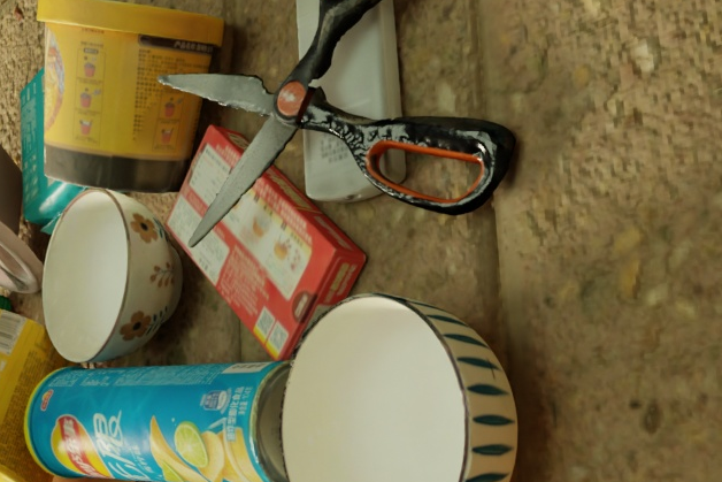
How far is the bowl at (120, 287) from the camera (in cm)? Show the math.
Edges: (105, 189), (105, 362)
Physical size ≈ 11.4 cm
Size in the image = 362 − 189 = 173 px
Focal length ≈ 1050 px
Depth = focal length × physical size ÷ size in the image = 1050 × 11.4 ÷ 173 = 69.2 cm
